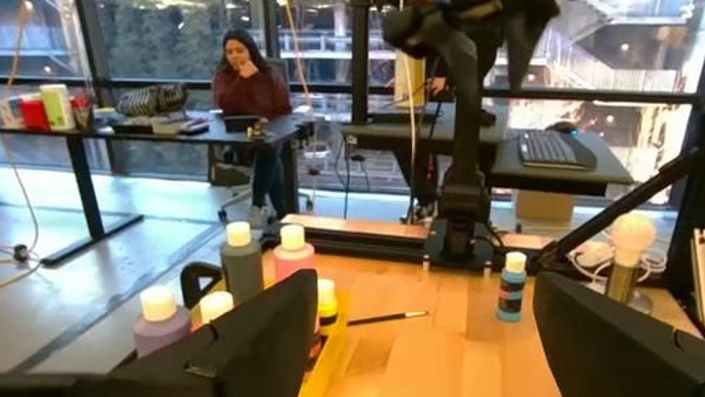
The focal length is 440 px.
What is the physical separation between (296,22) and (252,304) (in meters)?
3.675

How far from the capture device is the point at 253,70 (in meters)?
2.521

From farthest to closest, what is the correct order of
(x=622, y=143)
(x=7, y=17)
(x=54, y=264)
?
(x=7, y=17)
(x=622, y=143)
(x=54, y=264)

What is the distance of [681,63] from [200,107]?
3.652m

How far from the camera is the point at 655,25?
294.6 cm

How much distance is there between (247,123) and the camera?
2.328 m

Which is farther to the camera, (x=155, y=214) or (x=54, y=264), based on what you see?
(x=155, y=214)

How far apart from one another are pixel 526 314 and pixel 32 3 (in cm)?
462.0

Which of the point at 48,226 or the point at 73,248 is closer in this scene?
the point at 73,248

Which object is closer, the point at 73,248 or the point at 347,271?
the point at 347,271

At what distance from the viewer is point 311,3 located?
11.180ft

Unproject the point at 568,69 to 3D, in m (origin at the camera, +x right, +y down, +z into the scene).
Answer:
(1.586, -0.949, 3.160)

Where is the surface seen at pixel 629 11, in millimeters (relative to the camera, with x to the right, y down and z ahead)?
(1916, -1297, 2959)

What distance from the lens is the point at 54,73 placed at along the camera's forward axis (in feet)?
13.013

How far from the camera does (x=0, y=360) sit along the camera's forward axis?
6.106ft

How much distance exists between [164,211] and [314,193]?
111.9 centimetres

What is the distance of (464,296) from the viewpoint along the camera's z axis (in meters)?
0.694

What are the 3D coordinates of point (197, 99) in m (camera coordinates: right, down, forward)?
(-1.256, -0.808, 3.731)

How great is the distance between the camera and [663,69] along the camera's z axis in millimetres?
3015

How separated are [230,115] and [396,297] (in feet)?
6.776

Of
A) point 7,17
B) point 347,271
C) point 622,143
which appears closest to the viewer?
point 347,271

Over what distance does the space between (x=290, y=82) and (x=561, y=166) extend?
2.790m

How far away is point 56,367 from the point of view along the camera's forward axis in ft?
5.971
